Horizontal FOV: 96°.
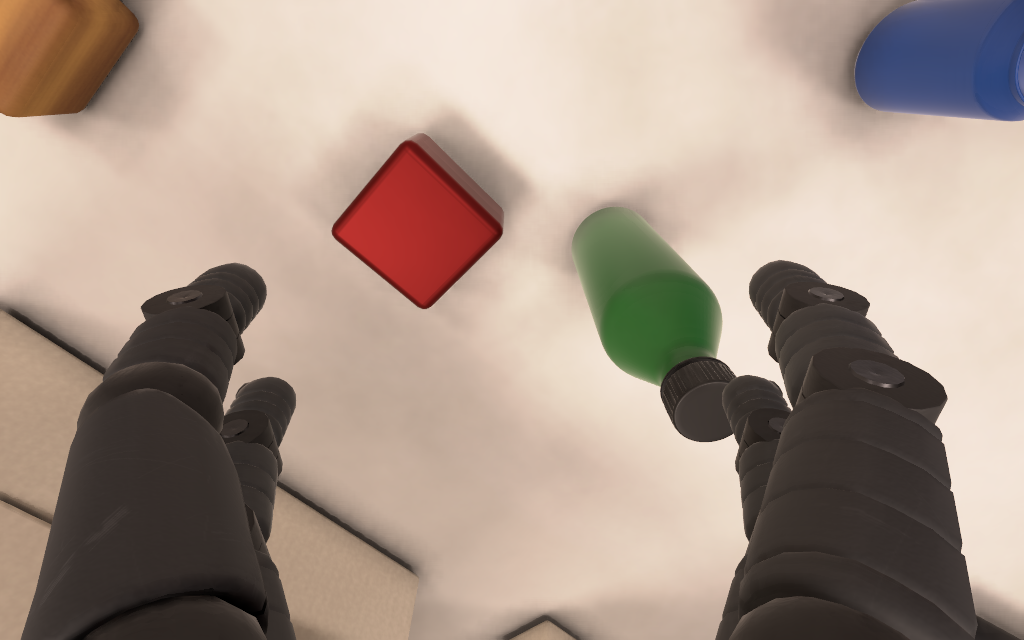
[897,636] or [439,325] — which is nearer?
[897,636]

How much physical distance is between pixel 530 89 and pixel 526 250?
0.120 m

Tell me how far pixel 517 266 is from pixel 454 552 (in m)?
0.373

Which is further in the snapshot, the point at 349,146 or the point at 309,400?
the point at 309,400

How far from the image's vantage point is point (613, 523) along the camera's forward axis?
537 mm

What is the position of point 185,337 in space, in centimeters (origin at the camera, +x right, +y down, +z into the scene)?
(-6.1, 0.3, 8.7)

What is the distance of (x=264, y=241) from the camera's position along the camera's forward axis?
0.384 meters

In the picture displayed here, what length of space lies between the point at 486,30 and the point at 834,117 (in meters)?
0.260

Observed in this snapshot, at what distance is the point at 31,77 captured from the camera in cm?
27.8

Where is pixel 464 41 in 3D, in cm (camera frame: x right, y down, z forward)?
(-3.3, -19.1, 31.9)

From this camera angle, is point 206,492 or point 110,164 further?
point 110,164

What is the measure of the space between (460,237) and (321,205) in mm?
131

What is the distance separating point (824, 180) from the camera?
1.184ft

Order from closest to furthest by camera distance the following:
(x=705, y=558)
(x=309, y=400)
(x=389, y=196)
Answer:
(x=389, y=196) → (x=309, y=400) → (x=705, y=558)

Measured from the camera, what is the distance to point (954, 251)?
387mm

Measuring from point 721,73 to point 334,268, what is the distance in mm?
332

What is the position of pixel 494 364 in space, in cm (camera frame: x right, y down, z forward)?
(-1.7, 4.2, 43.8)

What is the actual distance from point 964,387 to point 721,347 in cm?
24.9

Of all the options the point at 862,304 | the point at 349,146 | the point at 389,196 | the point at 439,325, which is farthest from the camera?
the point at 439,325

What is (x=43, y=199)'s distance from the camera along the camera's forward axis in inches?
14.49

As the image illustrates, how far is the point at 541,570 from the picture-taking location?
57.5 centimetres

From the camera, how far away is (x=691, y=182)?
14.24 inches

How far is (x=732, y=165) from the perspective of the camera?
1.168 feet
